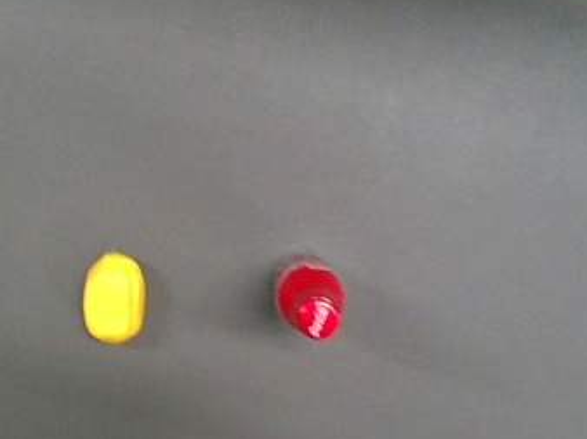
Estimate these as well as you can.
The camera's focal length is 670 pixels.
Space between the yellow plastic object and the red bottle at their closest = 113 mm
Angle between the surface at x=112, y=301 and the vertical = 83°
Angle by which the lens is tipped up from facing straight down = 5°
